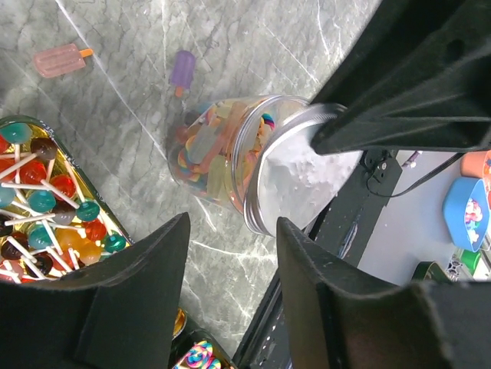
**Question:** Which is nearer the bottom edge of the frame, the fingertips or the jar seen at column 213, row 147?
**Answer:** The fingertips

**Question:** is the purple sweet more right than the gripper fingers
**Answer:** No

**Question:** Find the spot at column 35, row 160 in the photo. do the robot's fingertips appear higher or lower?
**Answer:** Lower

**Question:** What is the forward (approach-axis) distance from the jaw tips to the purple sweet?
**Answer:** ~5.3 inches

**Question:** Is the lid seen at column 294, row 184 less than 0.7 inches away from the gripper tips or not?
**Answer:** No

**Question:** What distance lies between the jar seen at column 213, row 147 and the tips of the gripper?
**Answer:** ~2.4 inches

